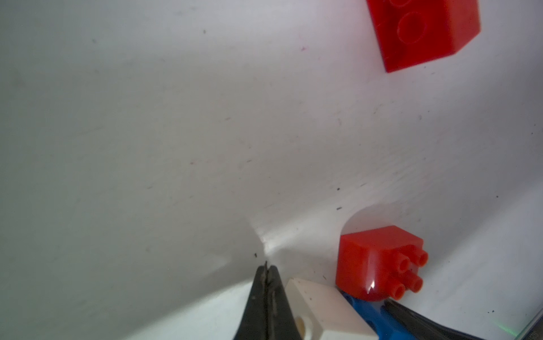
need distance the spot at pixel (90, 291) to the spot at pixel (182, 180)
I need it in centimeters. 5.4
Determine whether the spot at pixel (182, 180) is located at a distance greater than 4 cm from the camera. yep
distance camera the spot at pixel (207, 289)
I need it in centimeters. 9.4
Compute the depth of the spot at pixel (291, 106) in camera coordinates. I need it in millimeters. 90
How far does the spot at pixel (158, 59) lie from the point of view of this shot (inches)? 2.7
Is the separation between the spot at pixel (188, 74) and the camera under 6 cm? nope
